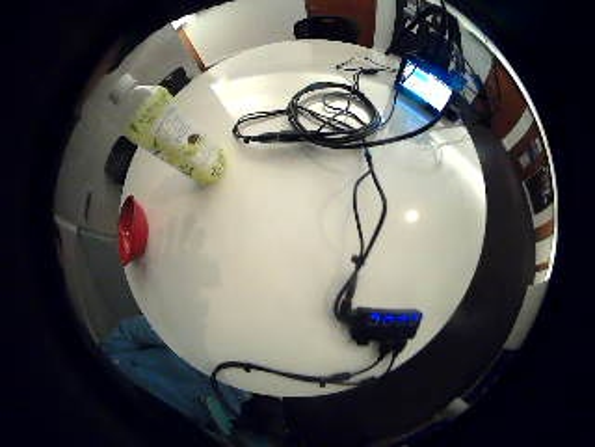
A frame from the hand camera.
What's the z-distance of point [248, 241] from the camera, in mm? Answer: Around 168 mm.
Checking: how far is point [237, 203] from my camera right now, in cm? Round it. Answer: I'd estimate 18 cm.
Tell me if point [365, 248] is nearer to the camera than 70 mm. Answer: no
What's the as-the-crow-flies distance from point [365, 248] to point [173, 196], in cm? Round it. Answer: About 33 cm apart.
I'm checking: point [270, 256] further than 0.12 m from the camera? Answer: yes
